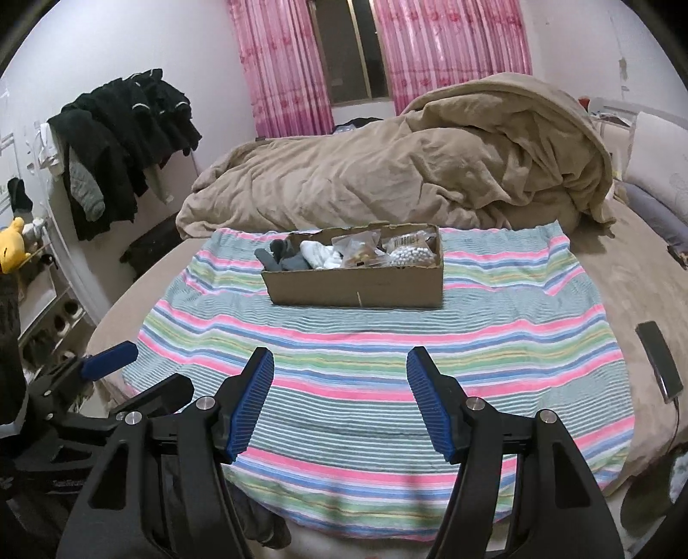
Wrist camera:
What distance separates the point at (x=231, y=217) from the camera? approx. 70.5 centimeters
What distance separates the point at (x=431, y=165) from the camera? approx. 48.1 centimeters
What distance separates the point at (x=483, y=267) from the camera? approx. 40.7 centimeters
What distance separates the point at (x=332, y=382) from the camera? approx. 27.6 centimeters
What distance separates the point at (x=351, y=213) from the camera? approx. 55.8 centimeters
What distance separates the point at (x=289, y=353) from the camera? approx. 32.3 centimeters
